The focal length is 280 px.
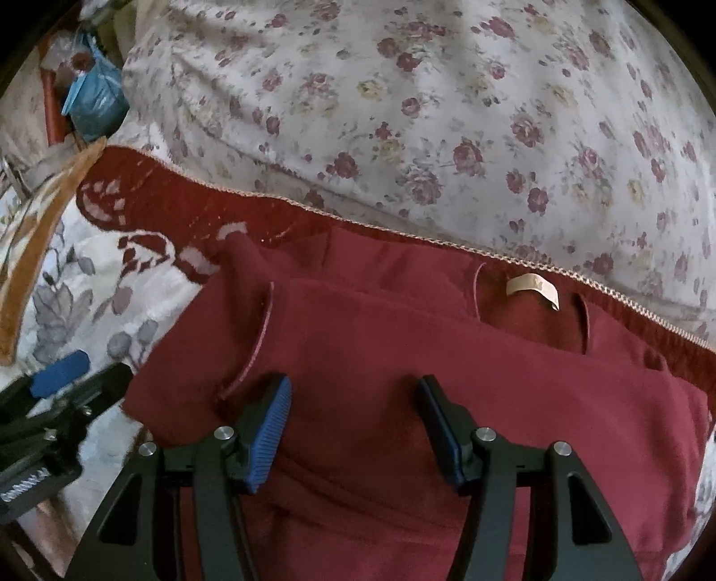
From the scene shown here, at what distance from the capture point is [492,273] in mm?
194

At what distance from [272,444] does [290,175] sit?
259 mm

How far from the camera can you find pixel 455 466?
6.6cm

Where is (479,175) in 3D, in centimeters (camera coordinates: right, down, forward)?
(10.3, -10.8, 18.9)

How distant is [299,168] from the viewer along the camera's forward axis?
0.25 m

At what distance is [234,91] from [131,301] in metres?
0.26

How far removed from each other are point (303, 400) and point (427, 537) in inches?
3.16

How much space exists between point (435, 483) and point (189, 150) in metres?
0.44

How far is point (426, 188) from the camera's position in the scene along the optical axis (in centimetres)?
21.4

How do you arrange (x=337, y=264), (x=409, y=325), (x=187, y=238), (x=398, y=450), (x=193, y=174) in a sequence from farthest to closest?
1. (x=193, y=174)
2. (x=187, y=238)
3. (x=337, y=264)
4. (x=409, y=325)
5. (x=398, y=450)

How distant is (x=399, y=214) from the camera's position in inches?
9.39

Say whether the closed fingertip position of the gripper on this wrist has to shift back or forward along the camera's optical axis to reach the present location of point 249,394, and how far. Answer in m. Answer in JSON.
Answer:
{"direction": "back", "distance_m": 0.023}

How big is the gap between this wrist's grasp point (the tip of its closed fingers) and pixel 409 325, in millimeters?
38

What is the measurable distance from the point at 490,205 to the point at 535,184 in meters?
0.05

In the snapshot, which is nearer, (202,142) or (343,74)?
(343,74)

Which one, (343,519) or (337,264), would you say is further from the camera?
(337,264)

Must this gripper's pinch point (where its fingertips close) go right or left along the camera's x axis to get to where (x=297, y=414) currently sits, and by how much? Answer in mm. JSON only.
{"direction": "left", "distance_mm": 24}

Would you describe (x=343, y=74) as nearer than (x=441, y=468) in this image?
No

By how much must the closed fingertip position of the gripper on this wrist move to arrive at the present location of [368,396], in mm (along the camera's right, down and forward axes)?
(5, 1, -18)

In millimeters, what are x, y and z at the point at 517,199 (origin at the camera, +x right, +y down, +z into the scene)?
(135, -90, 184)

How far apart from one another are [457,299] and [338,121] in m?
0.19

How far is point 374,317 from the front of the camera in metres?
0.13

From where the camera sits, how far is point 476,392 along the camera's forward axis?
0.11 m

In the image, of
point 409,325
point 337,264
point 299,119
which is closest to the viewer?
point 409,325

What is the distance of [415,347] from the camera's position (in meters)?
0.13

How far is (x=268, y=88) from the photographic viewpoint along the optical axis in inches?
8.61

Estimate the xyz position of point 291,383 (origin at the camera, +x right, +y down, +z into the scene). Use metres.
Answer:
(-0.026, 0.032, 0.112)
